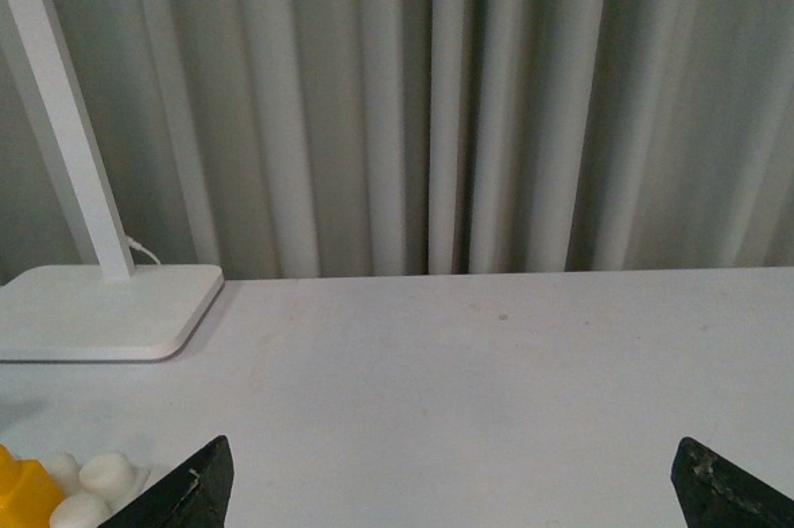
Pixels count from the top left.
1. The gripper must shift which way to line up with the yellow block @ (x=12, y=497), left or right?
Left, as far as I can tell.
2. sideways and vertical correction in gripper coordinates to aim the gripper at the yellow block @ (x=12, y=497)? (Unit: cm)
Shift 19.5cm left and 12.9cm down.
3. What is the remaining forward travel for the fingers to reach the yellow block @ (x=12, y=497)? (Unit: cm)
Around 10.5cm forward.
